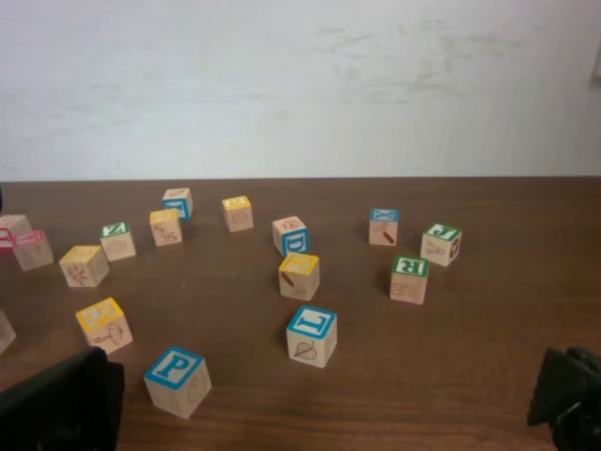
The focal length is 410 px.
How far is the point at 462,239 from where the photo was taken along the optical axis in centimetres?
46.7

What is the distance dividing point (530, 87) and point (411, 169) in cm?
19.7

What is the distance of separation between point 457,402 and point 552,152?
484 mm

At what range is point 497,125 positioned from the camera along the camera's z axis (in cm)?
58.8

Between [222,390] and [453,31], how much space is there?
1.686ft

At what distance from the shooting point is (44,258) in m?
0.461

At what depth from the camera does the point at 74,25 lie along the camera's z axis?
1.847ft

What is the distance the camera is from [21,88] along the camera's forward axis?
61.3 cm

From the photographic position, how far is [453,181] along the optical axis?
0.614 metres

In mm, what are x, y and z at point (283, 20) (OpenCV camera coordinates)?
(-22, -273, 540)

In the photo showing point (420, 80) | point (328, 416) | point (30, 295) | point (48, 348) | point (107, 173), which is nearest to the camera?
point (328, 416)

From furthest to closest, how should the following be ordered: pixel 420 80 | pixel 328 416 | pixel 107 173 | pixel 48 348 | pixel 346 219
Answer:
1. pixel 107 173
2. pixel 420 80
3. pixel 346 219
4. pixel 48 348
5. pixel 328 416

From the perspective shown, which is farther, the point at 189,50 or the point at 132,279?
the point at 189,50

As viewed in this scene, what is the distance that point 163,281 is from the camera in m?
0.423

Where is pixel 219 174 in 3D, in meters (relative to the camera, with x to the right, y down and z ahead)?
(-0.131, -0.082, 0.662)

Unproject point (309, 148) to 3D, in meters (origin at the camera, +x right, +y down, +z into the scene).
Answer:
(0.015, -0.119, 0.628)

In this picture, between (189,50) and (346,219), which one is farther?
(189,50)

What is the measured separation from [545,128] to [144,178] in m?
0.627

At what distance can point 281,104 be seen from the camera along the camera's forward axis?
1.957 feet

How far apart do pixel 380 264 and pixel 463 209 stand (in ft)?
0.584

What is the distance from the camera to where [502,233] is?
0.475 metres

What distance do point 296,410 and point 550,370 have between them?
227 mm

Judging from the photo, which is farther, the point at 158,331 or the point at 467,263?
the point at 467,263
